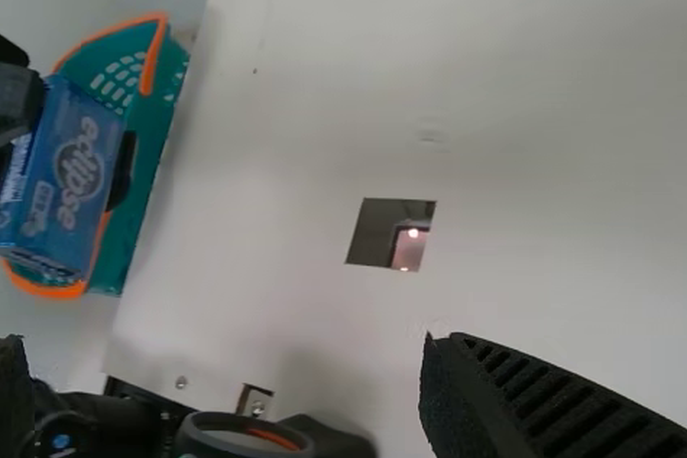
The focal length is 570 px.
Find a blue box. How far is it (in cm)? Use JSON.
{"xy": [61, 166], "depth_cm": 23.2}
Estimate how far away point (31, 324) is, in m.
0.931
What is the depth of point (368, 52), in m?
0.536
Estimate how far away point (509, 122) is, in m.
0.431
